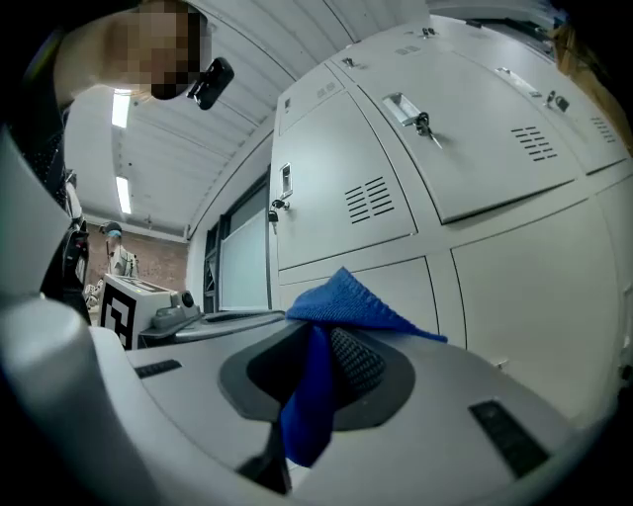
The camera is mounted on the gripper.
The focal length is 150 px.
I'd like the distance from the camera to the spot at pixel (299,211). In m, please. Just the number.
0.307
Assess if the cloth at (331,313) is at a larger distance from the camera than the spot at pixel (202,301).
no
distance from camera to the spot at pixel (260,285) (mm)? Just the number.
1720
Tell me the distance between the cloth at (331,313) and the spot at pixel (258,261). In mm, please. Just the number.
1894
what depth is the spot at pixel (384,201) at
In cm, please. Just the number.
20.4
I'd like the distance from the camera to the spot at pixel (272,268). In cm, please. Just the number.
33.1
